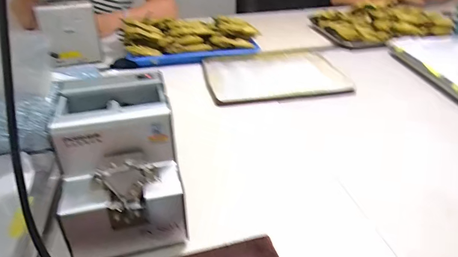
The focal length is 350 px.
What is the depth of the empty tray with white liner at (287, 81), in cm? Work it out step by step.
Edge pixels: (206, 84), (341, 71)
Physical size ~ 31.9 cm
Apparent size = sqrt((341 - 206)**2 + (84 - 71)**2) = 136 px
Distance from the camera = focal length * physical size / apparent size = 350 * 31.9 / 136 = 82.1 cm
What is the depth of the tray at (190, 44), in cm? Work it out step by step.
Edge pixels: (124, 39), (258, 33)
Physical size ~ 35.7 cm
Apparent size = sqrt((258 - 124)**2 + (39 - 33)**2) = 134 px
Distance from the camera = focal length * physical size / apparent size = 350 * 35.7 / 134 = 93.2 cm
